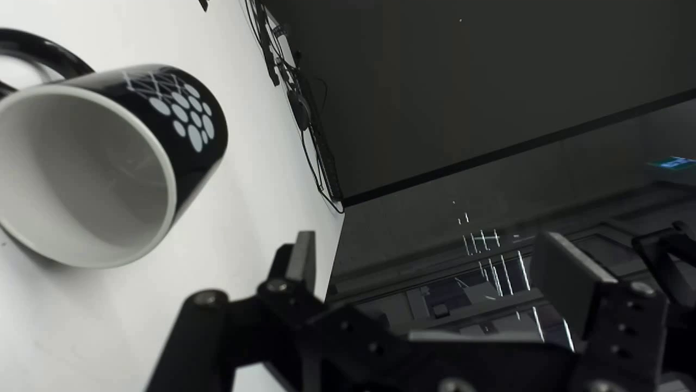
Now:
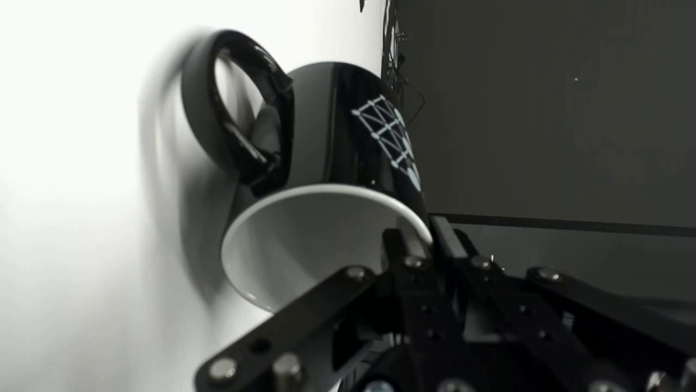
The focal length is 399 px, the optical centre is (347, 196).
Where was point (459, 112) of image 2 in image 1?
[366, 84]
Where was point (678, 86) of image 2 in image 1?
out of view
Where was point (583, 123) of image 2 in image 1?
[479, 56]
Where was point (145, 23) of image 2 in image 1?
out of view
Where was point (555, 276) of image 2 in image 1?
on the gripper
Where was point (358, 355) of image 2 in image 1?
on the gripper
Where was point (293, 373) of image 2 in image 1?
on the gripper
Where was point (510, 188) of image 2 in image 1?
[439, 138]
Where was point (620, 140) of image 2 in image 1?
[517, 60]
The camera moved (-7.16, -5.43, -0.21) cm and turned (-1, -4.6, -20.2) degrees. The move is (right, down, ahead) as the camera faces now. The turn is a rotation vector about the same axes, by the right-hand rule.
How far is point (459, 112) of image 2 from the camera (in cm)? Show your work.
Same point in image 1: (366, 84)
Lens distortion: small
With the camera's turn undone = (366, 84) rotated by (1, 4.6, 20.2) degrees = (437, 95)
Parallax in x = 437 − 459 = -22 px
Pixels from centre = 437 − 347 = 90 px
Depth = (focal length × move right − pixels from centre × move ahead) / parallax = (399 × (-7.16) − 90 × (-0.21)) / (-22) = (-2856.84 − (-18.9)) / (-22) = -2837.94 / (-22) = 129.0 cm
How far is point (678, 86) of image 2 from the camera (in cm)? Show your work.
Same point in image 1: out of view, so can't triangulate
Depth ≈ 117.2 cm
